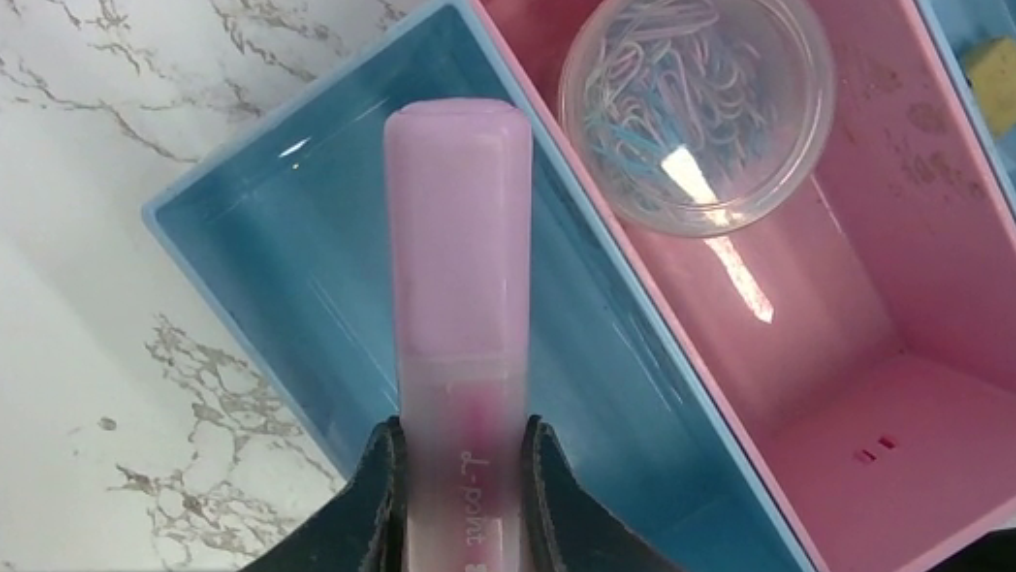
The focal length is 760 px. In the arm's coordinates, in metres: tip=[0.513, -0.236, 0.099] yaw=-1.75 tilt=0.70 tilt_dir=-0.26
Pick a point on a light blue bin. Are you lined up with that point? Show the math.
Light blue bin: pixel (278, 225)
Spot straight below the gripper: (471, 439)
Gap right in the image ≈ -0.050 m
Gap up in the image ≈ 0.040 m
Image right, in the arm's axes = (cos(yaw), sin(yaw)) = (cos(-1.75), sin(-1.75)) = (-0.178, -0.984)
Image up, in the arm's axes = (-sin(yaw), cos(yaw)) = (0.984, -0.178)
Move = gap right × image right + gap up × image up = -0.050 × (-0.178, -0.984) + 0.040 × (0.984, -0.178) = (0.048, 0.042) m
New position = tip + move = (0.513, -0.236) + (0.048, 0.042) = (0.561, -0.194) m
Distance to move = √(0.048² + 0.042²) = 0.064 m
Lined up (within 0.02 m)? 0.064 ≥ 0.02, so no
